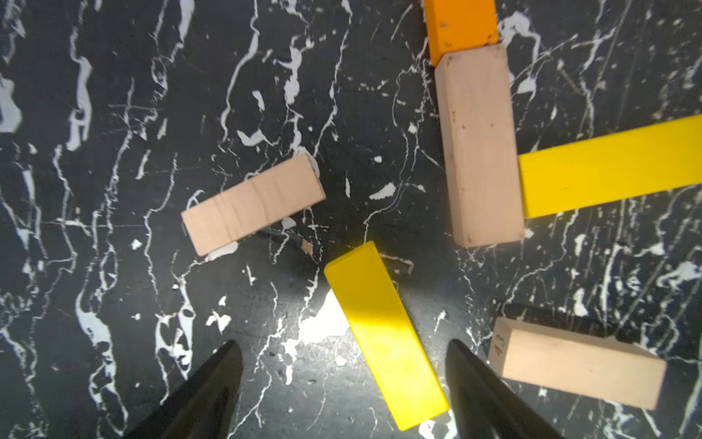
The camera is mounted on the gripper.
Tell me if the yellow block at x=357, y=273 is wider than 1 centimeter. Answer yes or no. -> yes
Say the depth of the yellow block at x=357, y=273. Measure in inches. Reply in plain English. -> The camera is separated from the yellow block at x=357, y=273 by 4.8 inches.
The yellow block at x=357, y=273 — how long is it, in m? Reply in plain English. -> The physical length of the yellow block at x=357, y=273 comes to roughly 0.091 meters.
